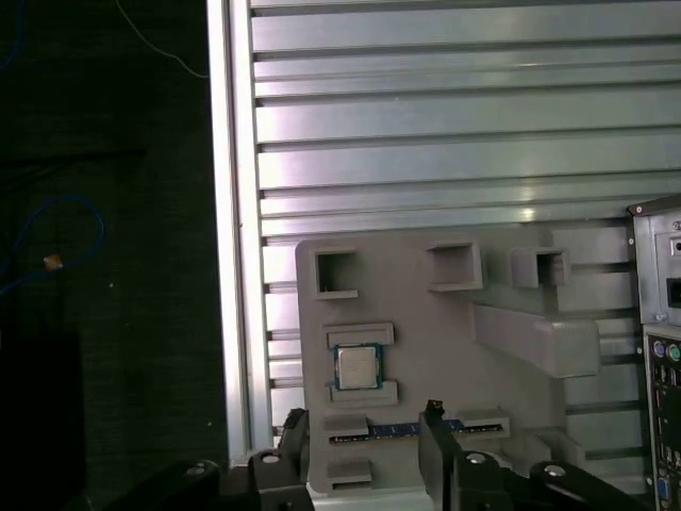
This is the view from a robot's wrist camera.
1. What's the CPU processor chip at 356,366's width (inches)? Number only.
1.5
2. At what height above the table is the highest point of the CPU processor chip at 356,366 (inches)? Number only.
0.7
